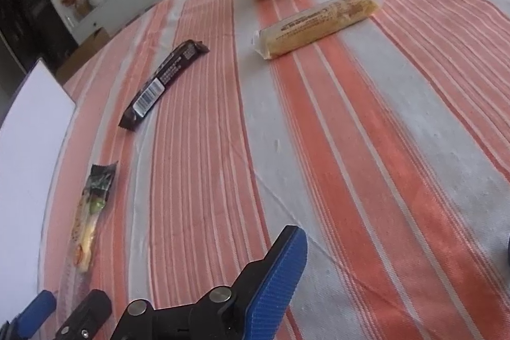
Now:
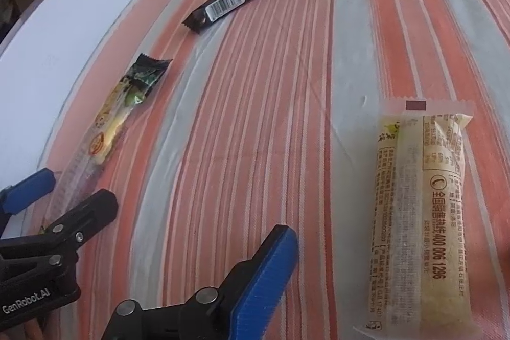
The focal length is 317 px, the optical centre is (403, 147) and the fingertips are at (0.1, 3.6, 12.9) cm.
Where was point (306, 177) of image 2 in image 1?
[246, 225]
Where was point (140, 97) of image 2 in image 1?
[101, 202]
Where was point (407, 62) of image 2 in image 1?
[306, 96]
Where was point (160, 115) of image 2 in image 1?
[122, 213]
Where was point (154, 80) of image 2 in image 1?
[108, 184]
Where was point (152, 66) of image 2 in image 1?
[104, 173]
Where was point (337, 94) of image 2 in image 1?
[254, 147]
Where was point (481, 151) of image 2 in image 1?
[386, 152]
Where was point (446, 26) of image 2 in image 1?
[336, 50]
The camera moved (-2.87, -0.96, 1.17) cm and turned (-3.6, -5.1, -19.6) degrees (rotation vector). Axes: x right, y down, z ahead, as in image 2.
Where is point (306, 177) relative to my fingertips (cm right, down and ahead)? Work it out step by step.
Same point in image 1: (246, 225)
Lens distortion: too large to triangulate
Estimated depth ~ 13.4 cm
Right of the camera = (x - centre x) * depth / focal length = (306 - 403) * 13.4 / 317 = -4.1 cm
Down from the camera = (y - centre y) * depth / focal length = (177 - 147) * 13.4 / 317 = 1.3 cm
From the fingertips = (right, down, depth) - fingertips = (-4.1, 1.3, 13.4) - (0.1, 3.6, 12.9) = (-4.2, -2.3, 0.5) cm
Between the fingers? no
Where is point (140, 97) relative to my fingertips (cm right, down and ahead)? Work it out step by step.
Same point in image 1: (101, 202)
Lens distortion: too large to triangulate
Estimated depth ~ 15.0 cm
Right of the camera ~ -17.0 cm
Down from the camera ~ -3.2 cm
From the fingertips = (right, down, depth) - fingertips = (-17.0, -3.2, 15.0) - (0.1, 3.6, 12.9) = (-17.1, -6.8, 2.1) cm
Between the fingers? no
